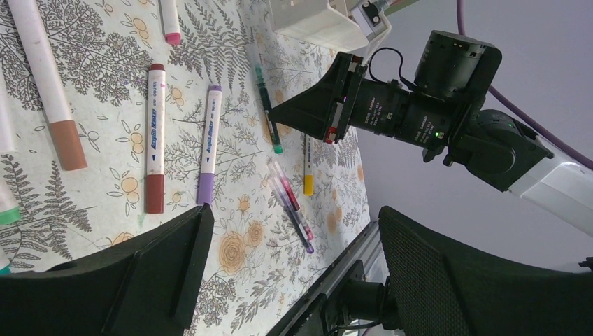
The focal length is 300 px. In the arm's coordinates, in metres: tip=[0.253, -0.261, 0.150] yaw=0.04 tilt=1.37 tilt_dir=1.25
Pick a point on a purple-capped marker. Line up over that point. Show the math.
Purple-capped marker: at (215, 90)
Spot straight below the gripper: (124, 224)
Error right in the picture ≈ 0.064 m
Error up in the picture ≈ 0.140 m
Picture right, in the arm's axes = (cos(yaw), sin(yaw)) = (cos(0.04), sin(0.04)) = (0.999, 0.040)
Picture up, in the arm's axes = (-sin(yaw), cos(yaw)) = (-0.040, 0.999)
Move = error right × picture right + error up × picture up = 0.064 × (0.999, 0.040) + 0.140 × (-0.040, 0.999) = (0.058, 0.142) m
New position = tip + move = (0.253, -0.261) + (0.058, 0.142) = (0.311, -0.119) m
Length of the move = √(0.058² + 0.142²) = 0.153 m
Lined up before moving (within 0.02 m)? 0.153 ≥ 0.02, so no
